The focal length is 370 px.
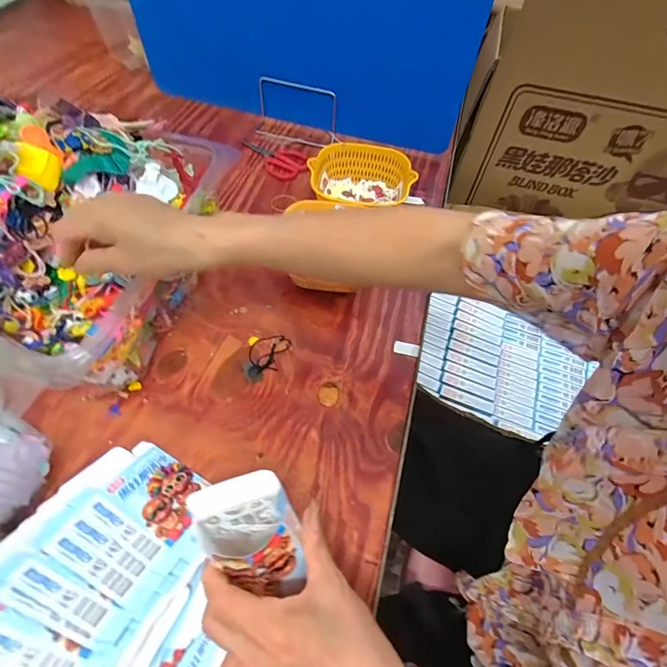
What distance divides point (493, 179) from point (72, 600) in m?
0.896

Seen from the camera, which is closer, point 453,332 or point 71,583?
point 71,583

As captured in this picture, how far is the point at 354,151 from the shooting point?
607 millimetres

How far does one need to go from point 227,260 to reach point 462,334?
0.498m

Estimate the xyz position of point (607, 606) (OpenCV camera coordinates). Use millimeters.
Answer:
(173, 172, 236)

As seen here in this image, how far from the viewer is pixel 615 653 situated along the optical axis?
21.5cm

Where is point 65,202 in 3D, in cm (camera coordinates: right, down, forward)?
(-29.2, -14.3, 40.6)

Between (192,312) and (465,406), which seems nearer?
(192,312)

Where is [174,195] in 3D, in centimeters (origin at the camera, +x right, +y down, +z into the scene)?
(-18.7, -16.3, 43.9)

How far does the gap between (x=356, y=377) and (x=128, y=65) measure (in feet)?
2.875

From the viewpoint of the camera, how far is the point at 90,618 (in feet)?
0.928

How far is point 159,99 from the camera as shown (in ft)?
2.416

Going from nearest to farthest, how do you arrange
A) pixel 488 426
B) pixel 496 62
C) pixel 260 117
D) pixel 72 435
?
pixel 72 435, pixel 488 426, pixel 496 62, pixel 260 117

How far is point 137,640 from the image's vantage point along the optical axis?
0.925 feet

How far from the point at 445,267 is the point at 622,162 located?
630 millimetres

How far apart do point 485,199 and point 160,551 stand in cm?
83.2

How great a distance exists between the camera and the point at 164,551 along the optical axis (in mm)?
320

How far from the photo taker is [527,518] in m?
0.295

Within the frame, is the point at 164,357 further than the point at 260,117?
No

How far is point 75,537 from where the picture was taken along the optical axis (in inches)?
12.50

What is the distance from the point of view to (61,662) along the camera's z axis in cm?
26.9

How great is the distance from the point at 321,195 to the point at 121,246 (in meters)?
0.309

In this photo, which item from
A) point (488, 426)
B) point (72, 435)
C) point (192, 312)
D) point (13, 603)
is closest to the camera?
point (13, 603)
